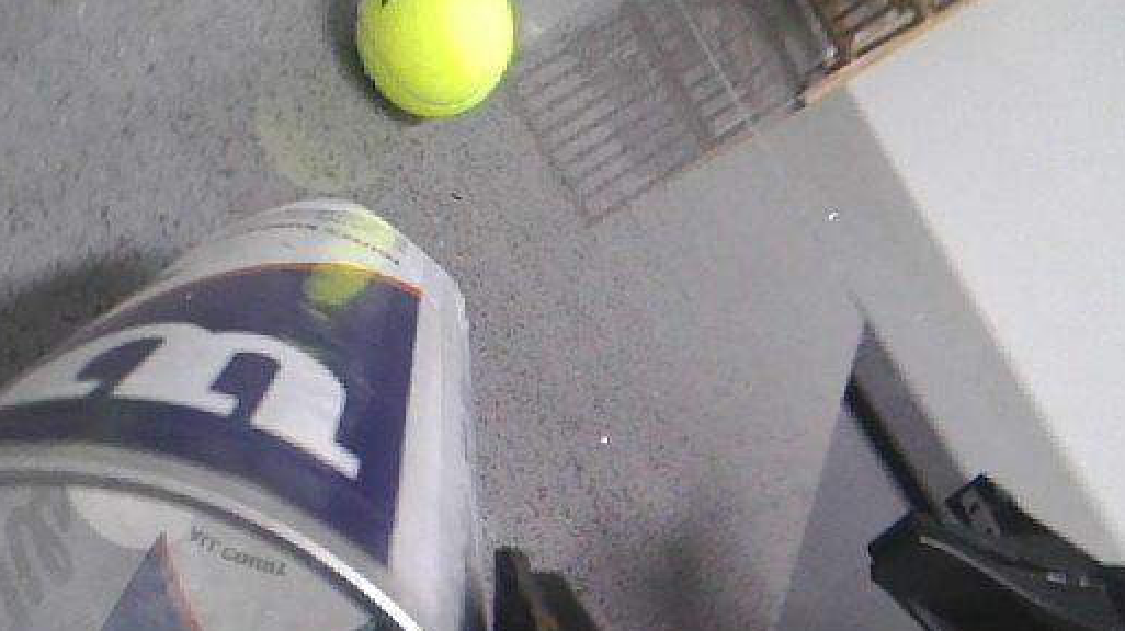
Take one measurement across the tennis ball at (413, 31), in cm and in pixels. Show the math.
Physical size ≈ 6.3 cm
Edge pixels: (358, 31), (512, 31)
Size in pixels = 512 − 358 = 154 px
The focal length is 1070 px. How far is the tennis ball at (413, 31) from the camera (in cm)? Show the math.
Depth = focal length × physical size ÷ size in pixels = 1070 × 6.3 ÷ 154 = 43.8 cm
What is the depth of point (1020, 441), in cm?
126.2
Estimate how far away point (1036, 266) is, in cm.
137.8
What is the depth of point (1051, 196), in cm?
134.8
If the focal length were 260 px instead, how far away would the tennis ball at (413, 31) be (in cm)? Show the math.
Depth = focal length × physical size ÷ size in pixels = 260 × 6.3 ÷ 154 = 10.6 cm
